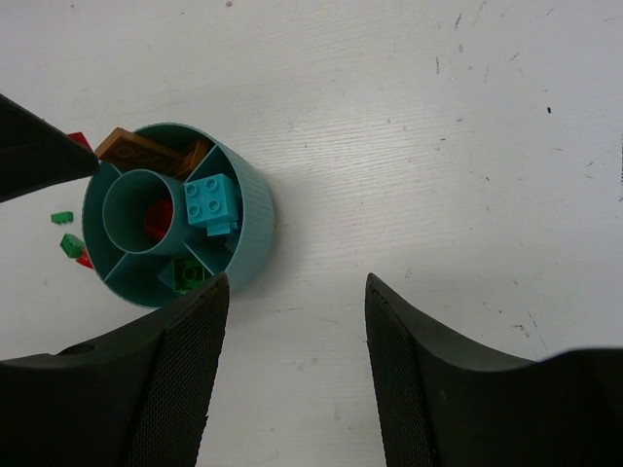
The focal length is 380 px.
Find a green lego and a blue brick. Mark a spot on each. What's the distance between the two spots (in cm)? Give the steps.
Green lego: at (72, 245), depth ≈ 41.7 cm
Blue brick: at (210, 195), depth ≈ 27.4 cm
Gap across the image ≈ 19.6 cm
Depth gap = 41.7 - 27.4 = 14.3 cm
Total distance = sqrt(gap across the image^2 + depth gap^2) = sqrt(19.6^2 + 14.3^2) = 24.3 cm
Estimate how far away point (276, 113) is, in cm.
38.3
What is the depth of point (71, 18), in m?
0.453
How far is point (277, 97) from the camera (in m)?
0.384
